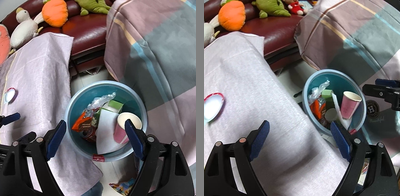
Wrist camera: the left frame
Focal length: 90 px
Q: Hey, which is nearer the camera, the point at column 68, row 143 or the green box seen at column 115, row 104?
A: the point at column 68, row 143
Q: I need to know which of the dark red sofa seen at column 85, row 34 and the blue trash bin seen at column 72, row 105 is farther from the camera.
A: the dark red sofa
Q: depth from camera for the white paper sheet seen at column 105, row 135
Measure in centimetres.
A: 26.3 centimetres
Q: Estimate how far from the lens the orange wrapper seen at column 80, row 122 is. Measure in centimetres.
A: 25.5 centimetres
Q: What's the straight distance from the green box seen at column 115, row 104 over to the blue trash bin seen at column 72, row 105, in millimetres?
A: 170 millimetres
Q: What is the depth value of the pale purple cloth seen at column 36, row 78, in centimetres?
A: 24.0 centimetres
